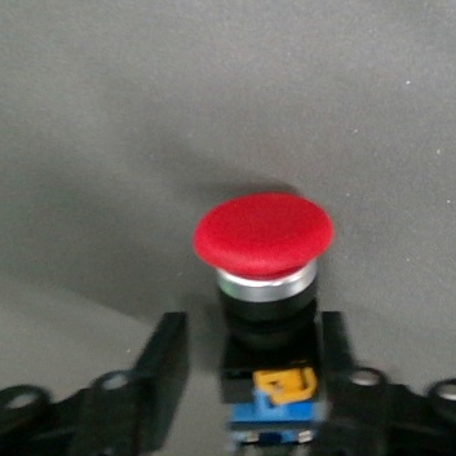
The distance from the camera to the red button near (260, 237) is 5.3 inches.
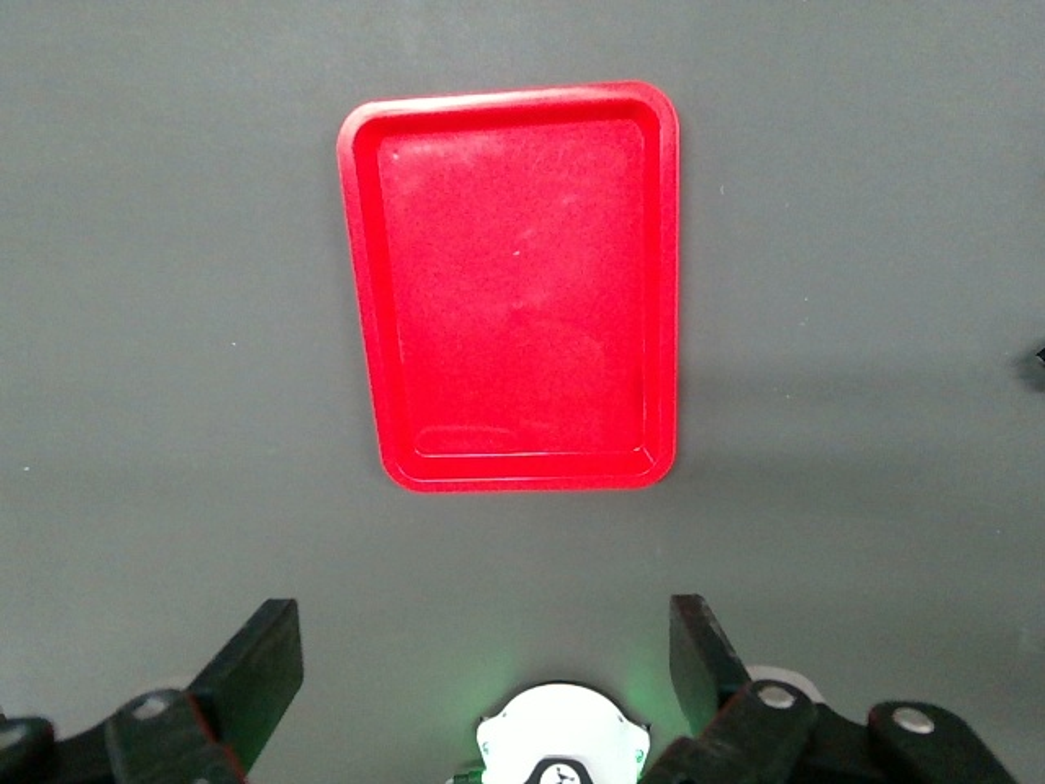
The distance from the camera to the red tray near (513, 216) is 20.9 inches.
